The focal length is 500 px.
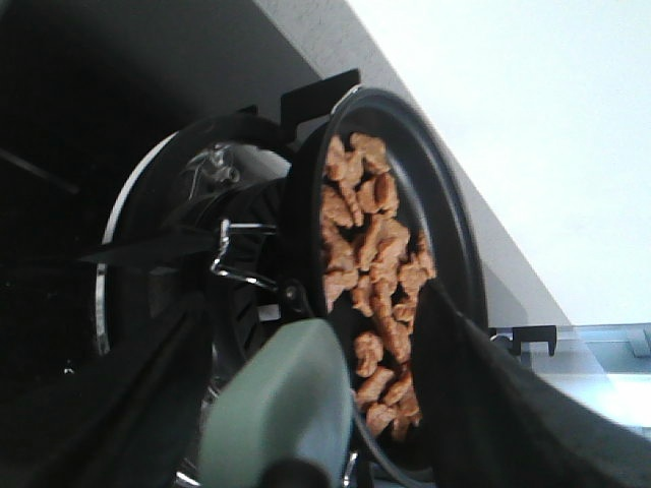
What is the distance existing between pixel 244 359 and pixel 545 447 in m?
0.139

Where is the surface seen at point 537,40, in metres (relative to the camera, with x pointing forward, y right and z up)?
(0.422, 0.177, 0.152)

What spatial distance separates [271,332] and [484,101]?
1.240 feet

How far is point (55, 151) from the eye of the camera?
0.181 metres

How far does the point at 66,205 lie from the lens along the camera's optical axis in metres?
0.181

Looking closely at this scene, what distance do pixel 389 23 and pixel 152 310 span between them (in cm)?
33.7

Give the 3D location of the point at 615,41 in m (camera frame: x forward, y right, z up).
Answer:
(0.411, 0.237, 0.148)

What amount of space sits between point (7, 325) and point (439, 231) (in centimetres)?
21.1

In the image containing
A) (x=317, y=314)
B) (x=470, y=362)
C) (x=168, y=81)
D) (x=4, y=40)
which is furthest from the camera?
(x=168, y=81)

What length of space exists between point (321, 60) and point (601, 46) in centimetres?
23.7

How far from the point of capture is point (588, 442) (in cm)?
6.6

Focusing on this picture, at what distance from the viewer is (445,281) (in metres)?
0.287

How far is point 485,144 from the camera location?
1.846 ft

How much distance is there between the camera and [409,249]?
26.7 centimetres

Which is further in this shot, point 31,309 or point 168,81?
point 168,81

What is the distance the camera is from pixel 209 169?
23.0 cm

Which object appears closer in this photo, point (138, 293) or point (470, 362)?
point (470, 362)

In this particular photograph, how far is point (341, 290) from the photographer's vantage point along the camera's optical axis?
7.56 inches

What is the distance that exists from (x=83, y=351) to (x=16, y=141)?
76mm

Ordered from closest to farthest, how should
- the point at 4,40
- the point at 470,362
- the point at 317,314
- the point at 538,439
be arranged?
the point at 538,439 → the point at 470,362 → the point at 317,314 → the point at 4,40

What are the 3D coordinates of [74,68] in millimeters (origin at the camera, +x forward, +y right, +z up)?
(194, -97, 59)

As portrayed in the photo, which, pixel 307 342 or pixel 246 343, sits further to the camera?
pixel 246 343

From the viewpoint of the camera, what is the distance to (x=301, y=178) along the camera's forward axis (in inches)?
6.67
